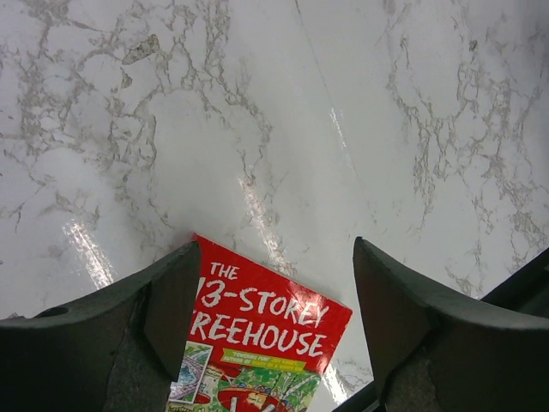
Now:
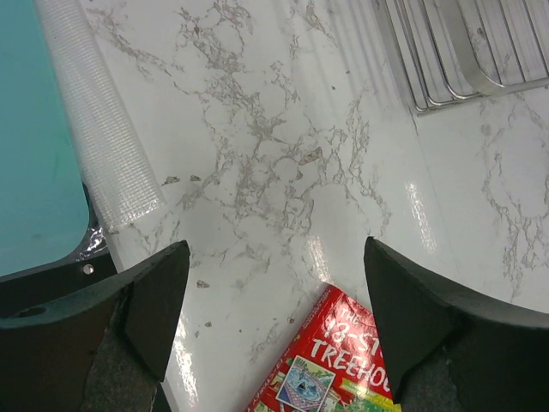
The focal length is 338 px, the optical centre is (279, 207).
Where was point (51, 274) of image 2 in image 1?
out of view
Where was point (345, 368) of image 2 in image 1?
[225, 336]
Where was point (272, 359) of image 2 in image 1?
hidden
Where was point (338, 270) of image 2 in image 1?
[205, 212]
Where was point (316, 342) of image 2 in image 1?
hidden
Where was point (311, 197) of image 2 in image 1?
[151, 113]
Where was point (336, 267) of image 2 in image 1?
[202, 207]
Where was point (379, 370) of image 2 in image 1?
[271, 329]
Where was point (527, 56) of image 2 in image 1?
out of view
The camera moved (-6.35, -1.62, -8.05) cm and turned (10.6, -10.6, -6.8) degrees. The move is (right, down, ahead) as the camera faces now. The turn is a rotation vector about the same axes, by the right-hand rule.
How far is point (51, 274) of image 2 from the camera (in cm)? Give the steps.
Same point in image 1: out of view, so can't triangulate
Estimated depth ~ 25.1 cm
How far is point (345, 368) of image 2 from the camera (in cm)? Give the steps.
Same point in image 1: (225, 336)
Lens distortion: small
With the camera's turn undone = (225, 336) rotated by (-10.6, 10.6, 6.8) degrees = (266, 407)
Disparity in x = 266 - 345 = -79 px
Pixels from centre = 266 - 279 = -13 px
Depth = (focal length * move right - pixels from centre * move ahead) / disparity = (338 * (-6.35) - (-13) * (-8.05)) / (-79) = (-2146.3 - 104.65) / (-79) = -2250.95 / (-79) = 28.5 cm
